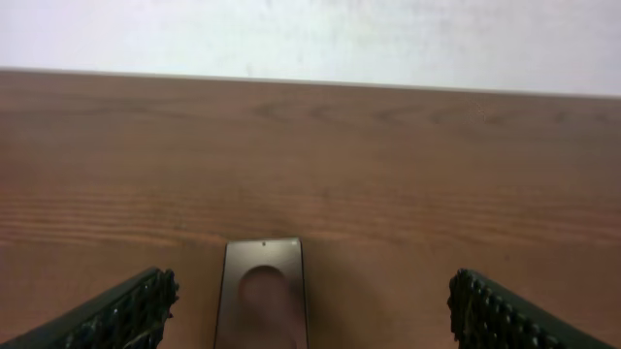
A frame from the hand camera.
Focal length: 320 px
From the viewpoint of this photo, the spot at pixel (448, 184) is 16 inches away.
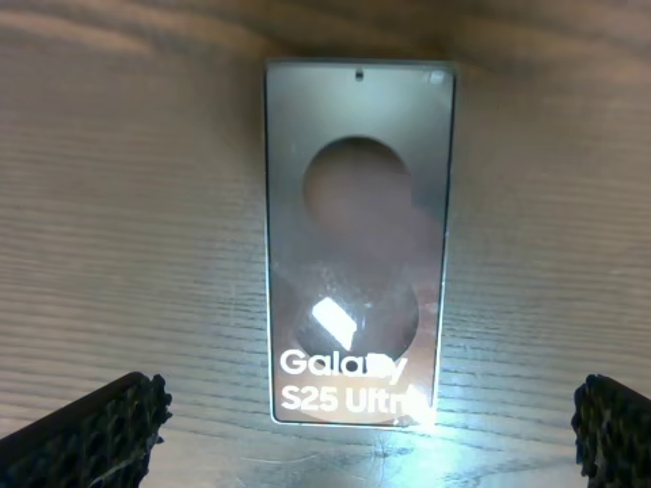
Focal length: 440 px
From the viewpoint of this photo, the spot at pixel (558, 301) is 8 inches away.
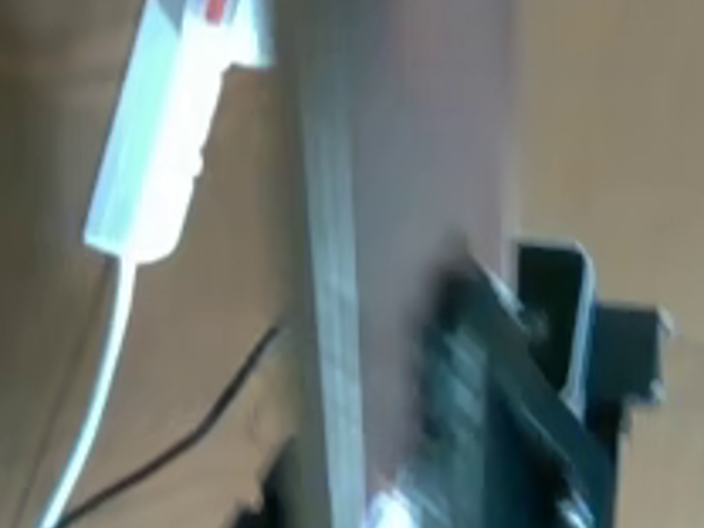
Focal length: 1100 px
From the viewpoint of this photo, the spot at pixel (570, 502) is 8 inches away.
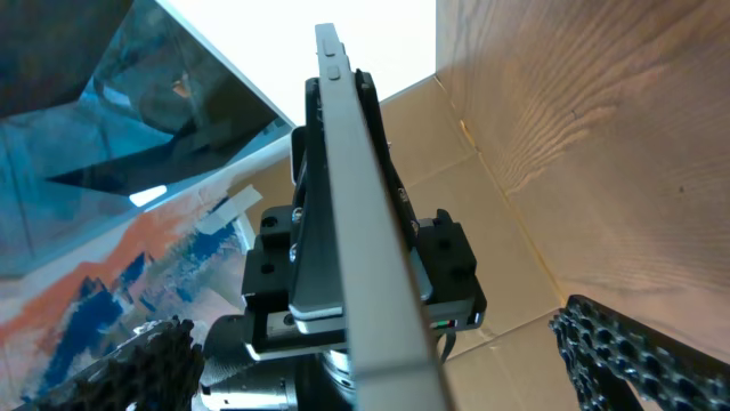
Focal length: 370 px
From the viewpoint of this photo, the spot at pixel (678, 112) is 10 inches away.
